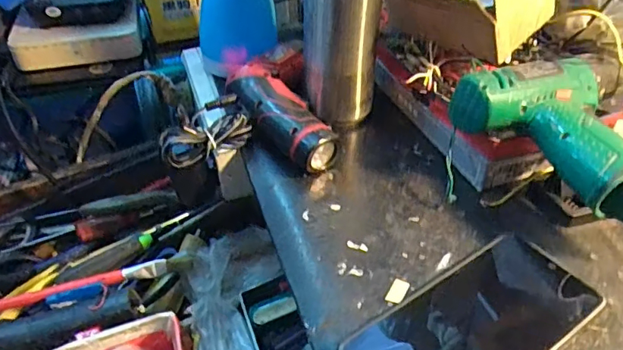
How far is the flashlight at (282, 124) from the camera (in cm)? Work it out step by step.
Edges: (235, 71), (330, 167)
Real size ≈ 12.2 cm
Apparent size = √((330 − 235)² + (167 − 71)²) = 135 px
Focal length ≈ 510 px
Depth = focal length × real size ÷ apparent size = 510 × 12.2 ÷ 135 = 46.1 cm
